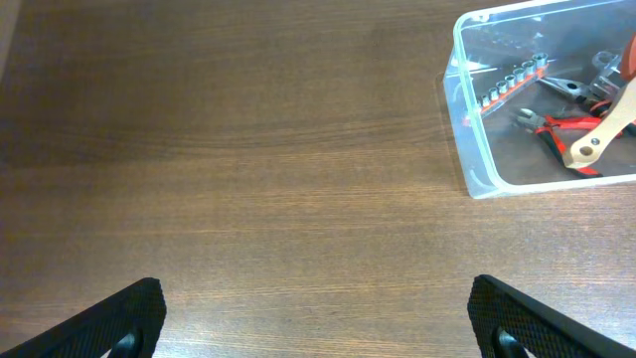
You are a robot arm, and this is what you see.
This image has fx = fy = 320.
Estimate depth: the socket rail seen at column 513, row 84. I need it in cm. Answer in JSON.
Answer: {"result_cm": 38.3}
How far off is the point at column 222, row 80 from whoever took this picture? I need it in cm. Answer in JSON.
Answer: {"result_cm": 45.1}
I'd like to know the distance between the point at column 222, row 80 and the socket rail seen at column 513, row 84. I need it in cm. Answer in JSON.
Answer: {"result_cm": 37.5}
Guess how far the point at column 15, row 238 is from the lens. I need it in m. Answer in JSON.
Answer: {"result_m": 0.426}
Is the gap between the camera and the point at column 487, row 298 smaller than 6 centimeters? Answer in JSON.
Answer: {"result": false}
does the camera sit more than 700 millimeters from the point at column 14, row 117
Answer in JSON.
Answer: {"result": false}
